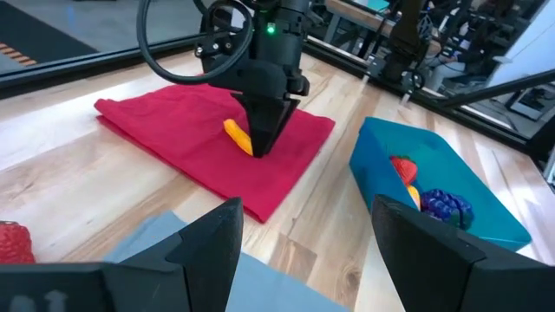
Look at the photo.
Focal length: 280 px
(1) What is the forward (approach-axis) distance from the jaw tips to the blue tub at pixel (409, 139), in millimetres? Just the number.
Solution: 291
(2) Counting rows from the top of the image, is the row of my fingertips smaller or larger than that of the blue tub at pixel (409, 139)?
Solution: larger
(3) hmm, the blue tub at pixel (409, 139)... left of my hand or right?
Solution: right
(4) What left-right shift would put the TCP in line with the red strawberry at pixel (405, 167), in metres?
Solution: right 0.152
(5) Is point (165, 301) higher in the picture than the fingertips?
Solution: no
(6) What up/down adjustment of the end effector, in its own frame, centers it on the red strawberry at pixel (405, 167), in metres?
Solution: down 0.080
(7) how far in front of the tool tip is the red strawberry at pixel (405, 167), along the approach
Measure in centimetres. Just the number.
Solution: 24.3
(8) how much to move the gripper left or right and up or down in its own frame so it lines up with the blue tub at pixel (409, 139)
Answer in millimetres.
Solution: right 174, down 55
